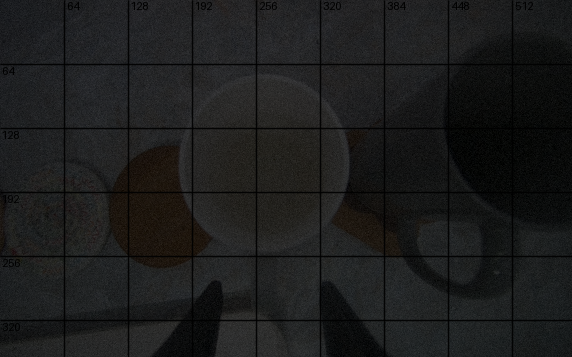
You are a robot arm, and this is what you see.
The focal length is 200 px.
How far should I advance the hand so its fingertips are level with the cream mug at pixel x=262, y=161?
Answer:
12.2 cm
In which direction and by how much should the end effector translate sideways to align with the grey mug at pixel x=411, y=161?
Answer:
7.2 cm to the right
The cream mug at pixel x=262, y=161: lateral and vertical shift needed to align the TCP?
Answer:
0.5 cm to the left, 1.3 cm up
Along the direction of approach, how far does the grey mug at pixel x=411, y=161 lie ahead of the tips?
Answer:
3.1 cm
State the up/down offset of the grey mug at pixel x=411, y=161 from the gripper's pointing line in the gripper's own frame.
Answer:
5.0 cm up
